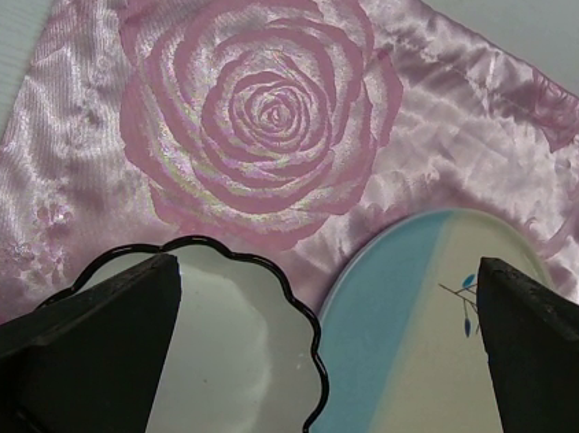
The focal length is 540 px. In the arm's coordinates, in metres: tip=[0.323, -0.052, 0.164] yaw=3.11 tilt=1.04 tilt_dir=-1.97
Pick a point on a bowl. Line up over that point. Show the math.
Bowl: pixel (210, 381)
Where the gripper would land: (209, 256)
Error right in the image ≈ 0.012 m
Error up in the image ≈ -0.065 m
Image right, in the arm's axes = (cos(yaw), sin(yaw)) = (cos(3.11), sin(3.11)) = (-1.000, 0.032)
Image up, in the arm's axes = (-sin(yaw), cos(yaw)) = (-0.032, -1.000)
Move = error right · image right + error up · image up = 0.012 · (-1.000, 0.032) + (-0.065) · (-0.032, -1.000) = (-0.010, 0.065) m
New position = tip + move = (0.323, -0.052) + (-0.010, 0.065) = (0.313, 0.013) m
Distance to move = √((-0.010)² + 0.065²) = 0.066 m
Lined up to begin with (within 0.02 m)? 0.066 ≥ 0.02, so no
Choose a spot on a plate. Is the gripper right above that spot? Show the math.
Plate: pixel (446, 367)
Where the gripper would land: (209, 256)
Error right in the image ≈ 0.168 m
Error up in the image ≈ -0.077 m
Image right, in the arm's axes = (cos(yaw), sin(yaw)) = (cos(3.11), sin(3.11)) = (-1.000, 0.032)
Image up, in the arm's axes = (-sin(yaw), cos(yaw)) = (-0.032, -1.000)
Move = error right · image right + error up · image up = 0.168 · (-1.000, 0.032) + (-0.077) · (-0.032, -1.000) = (-0.166, 0.082) m
New position = tip + move = (0.323, -0.052) + (-0.166, 0.082) = (0.157, 0.030) m
Distance to move = √((-0.166)² + 0.082²) = 0.185 m
Lined up (within 0.02 m)? 0.185 ≥ 0.02, so no
